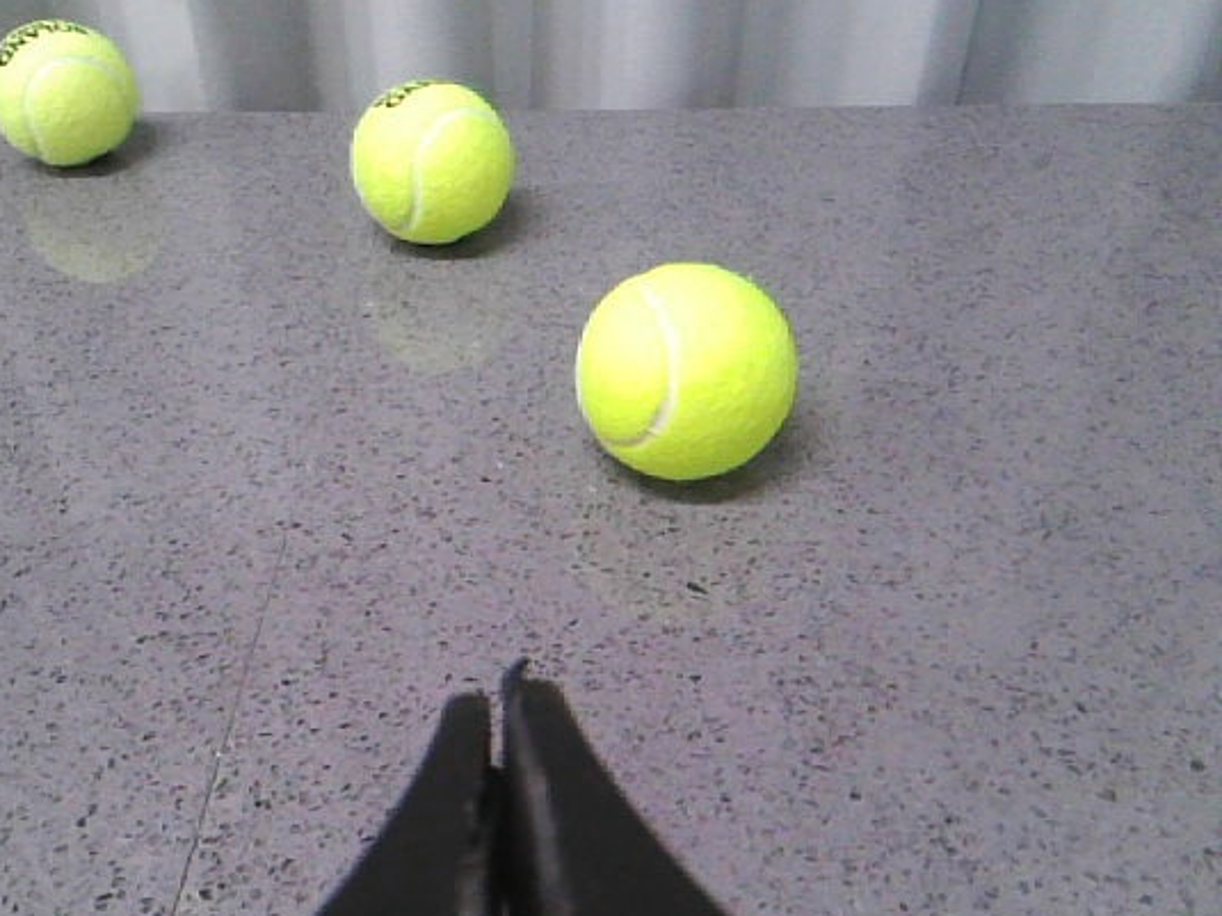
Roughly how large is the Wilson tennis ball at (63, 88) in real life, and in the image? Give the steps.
Actual size ≈ 6.7 cm
Opposite edges: (10, 142), (110, 42)
Size in pixels = √((110 - 10)² + (142 - 42)²) = 141 px
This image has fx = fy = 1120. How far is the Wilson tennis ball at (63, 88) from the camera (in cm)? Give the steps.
Depth = focal length × actual size / size in pixels = 1120 × 6.7 / 141 = 53.2 cm
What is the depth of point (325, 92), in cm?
63.3
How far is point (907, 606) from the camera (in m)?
0.315
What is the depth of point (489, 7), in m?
0.597
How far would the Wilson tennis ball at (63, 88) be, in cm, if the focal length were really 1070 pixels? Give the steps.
Depth = focal length × actual size / size in pixels = 1070 × 6.7 / 141 = 50.8 cm
